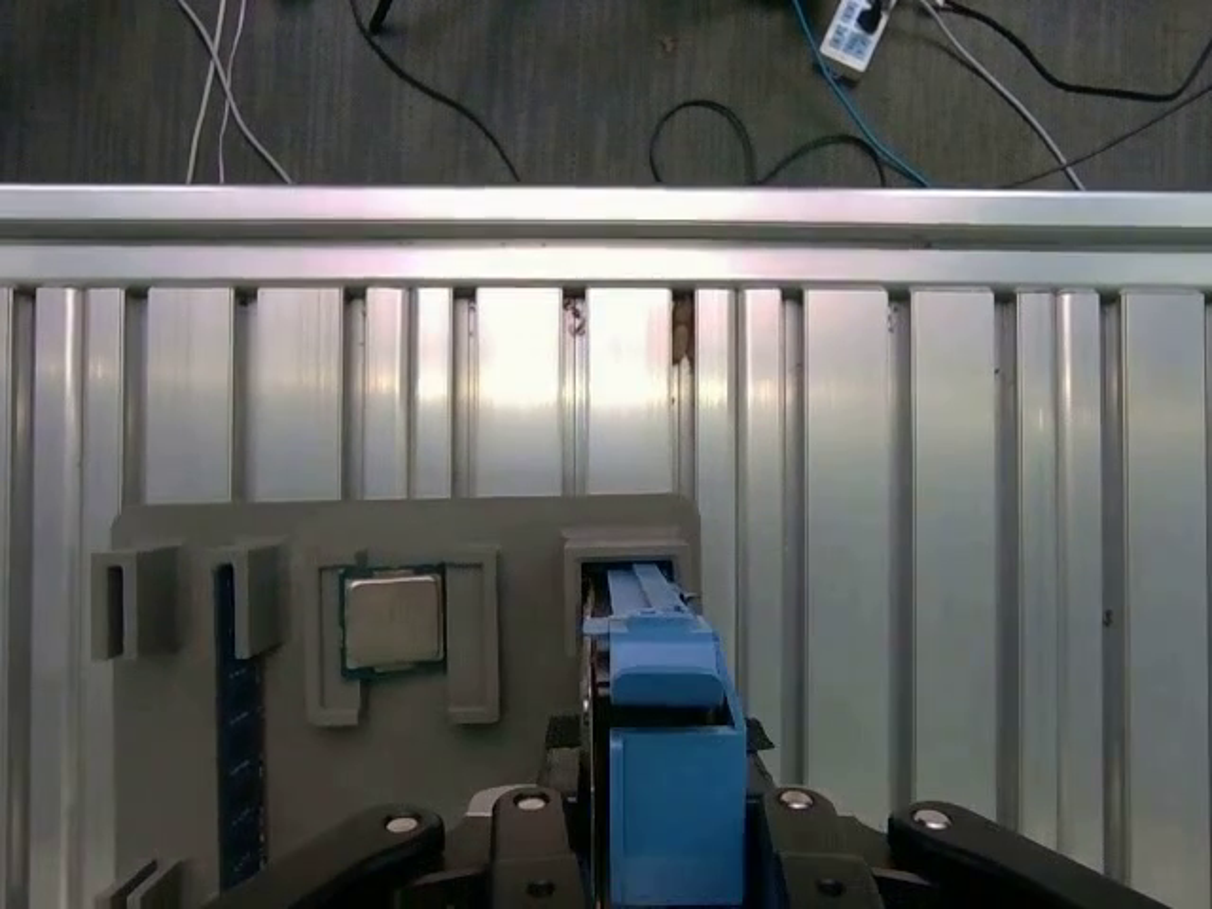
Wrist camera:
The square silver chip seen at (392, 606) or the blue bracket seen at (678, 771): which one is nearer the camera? the blue bracket
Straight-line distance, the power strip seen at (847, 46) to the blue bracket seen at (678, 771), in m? 1.259 m
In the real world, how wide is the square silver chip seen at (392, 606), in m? 0.032 m
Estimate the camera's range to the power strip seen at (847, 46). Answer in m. 1.118 m
